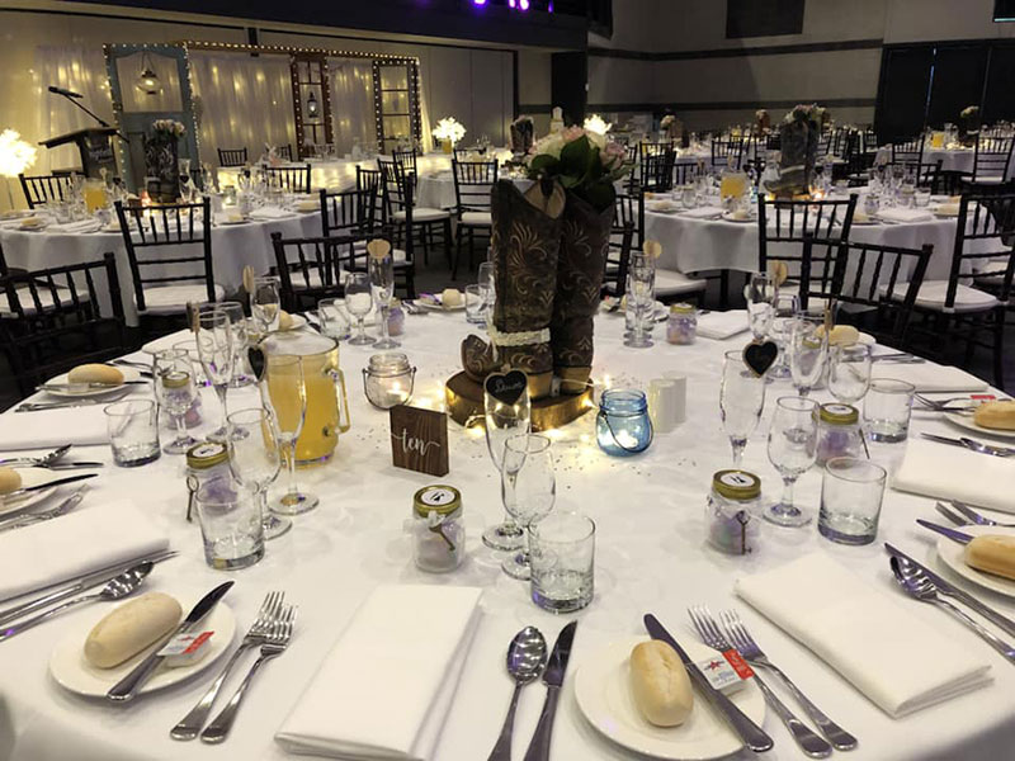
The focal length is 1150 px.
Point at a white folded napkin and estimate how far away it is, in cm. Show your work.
Location: (865, 633)
Edges: (744, 577), (972, 689)
Apparent size = √((972 − 744)² + (689 − 577)²) = 254 px
Actual size ≈ 22.8 cm
Distance from the camera = focal length × actual size / apparent size = 1150 × 22.8 / 254 = 103.2 cm
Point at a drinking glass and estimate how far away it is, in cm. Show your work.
Location: (495, 442)
Edges: (503, 549), (506, 405)
Apparent size = √((506 − 503)² + (549 − 405)²) = 144 px
Actual size ≈ 16.1 cm
Distance from the camera = focal length × actual size / apparent size = 1150 × 16.1 / 144 = 128.6 cm
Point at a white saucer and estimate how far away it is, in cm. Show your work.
Location: (108, 677)
Edges: (50, 672), (235, 630)
Apparent size = √((235 − 50)² + (672 − 630)²) = 190 px
Actual size ≈ 16.8 cm
Distance from the camera = focal length × actual size / apparent size = 1150 × 16.8 / 190 = 101.7 cm
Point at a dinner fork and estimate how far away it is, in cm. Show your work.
Location: (245, 644)
Edges: (179, 738), (283, 592)
Apparent size = √((283 − 179)² + (738 − 592)²) = 179 px
Actual size ≈ 16.5 cm
Distance from the camera = focal length × actual size / apparent size = 1150 × 16.5 / 179 = 106.0 cm
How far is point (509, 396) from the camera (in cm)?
127.0
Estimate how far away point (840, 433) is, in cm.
136.6
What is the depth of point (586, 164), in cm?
147.8
